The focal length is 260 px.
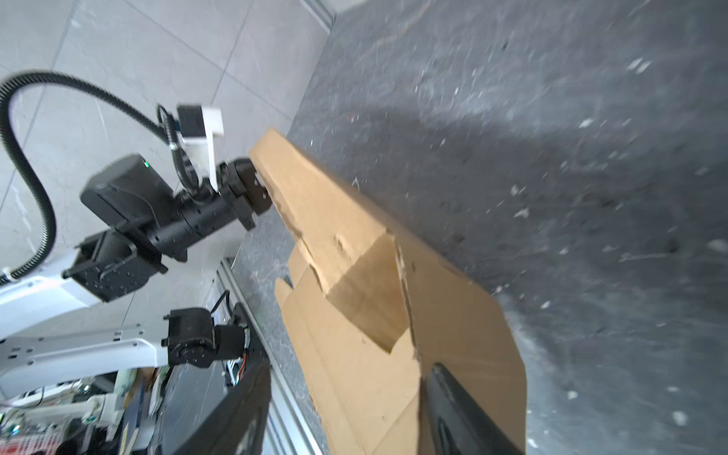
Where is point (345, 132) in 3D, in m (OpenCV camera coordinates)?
(-0.005, -0.175, 0.500)

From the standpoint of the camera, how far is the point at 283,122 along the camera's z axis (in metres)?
0.76

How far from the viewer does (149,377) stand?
0.85 meters

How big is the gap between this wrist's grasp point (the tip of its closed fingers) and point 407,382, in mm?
24

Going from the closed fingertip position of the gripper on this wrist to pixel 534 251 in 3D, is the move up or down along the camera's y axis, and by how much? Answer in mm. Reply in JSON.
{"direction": "up", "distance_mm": 31}

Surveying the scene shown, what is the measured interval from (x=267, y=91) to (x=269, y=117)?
6.4 centimetres

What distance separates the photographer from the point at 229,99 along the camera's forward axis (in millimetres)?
666

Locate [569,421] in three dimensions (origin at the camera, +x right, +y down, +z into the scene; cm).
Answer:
(16.4, 13.3, 18.9)

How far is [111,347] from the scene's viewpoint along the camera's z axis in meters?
0.39

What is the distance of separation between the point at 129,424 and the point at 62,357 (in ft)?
1.92

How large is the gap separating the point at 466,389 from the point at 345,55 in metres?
0.64

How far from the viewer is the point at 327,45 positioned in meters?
0.67

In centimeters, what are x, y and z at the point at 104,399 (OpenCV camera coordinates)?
(-87.8, 58.1, 92.4)

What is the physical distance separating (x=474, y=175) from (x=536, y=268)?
0.11m

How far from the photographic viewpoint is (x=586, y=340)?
0.636 ft

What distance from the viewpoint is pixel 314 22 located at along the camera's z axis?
0.73 m

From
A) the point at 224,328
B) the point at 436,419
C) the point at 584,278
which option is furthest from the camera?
the point at 224,328

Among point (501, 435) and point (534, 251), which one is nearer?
point (501, 435)

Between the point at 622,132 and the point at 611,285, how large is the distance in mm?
119

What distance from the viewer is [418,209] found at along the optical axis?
1.092 feet

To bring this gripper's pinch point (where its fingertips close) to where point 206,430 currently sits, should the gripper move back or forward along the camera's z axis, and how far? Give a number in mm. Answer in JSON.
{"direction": "back", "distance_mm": 31}

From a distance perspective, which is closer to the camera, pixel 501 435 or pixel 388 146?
pixel 501 435

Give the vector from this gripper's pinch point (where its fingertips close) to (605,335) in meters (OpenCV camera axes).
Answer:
(0.191, 0.023, 0.094)

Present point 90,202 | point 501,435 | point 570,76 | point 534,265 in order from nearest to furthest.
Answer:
1. point 501,435
2. point 534,265
3. point 570,76
4. point 90,202

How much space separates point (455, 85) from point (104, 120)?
702 millimetres

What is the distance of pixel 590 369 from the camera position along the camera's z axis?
0.620 ft

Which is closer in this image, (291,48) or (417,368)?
(417,368)
